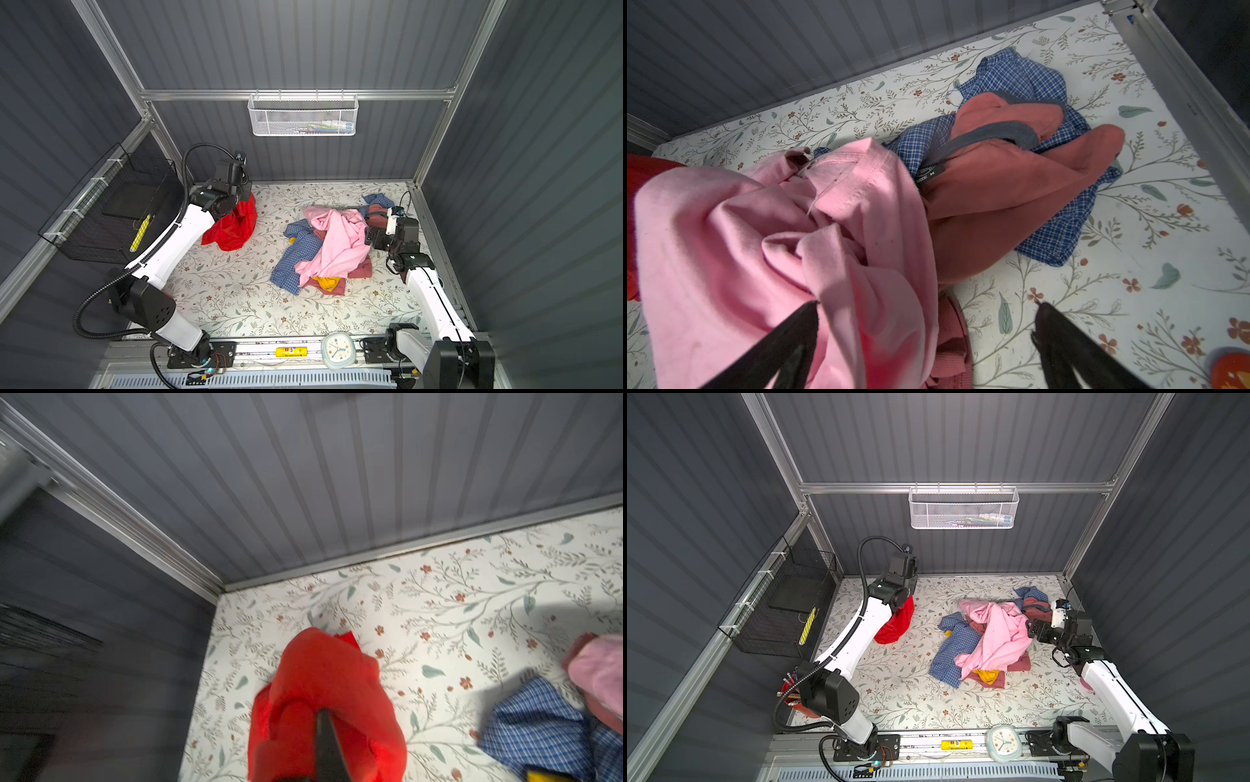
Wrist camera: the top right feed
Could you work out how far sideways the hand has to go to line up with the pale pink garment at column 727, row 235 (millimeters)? left 116
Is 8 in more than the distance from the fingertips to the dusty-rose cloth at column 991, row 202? yes
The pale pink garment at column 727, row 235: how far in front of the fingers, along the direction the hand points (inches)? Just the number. 1.7
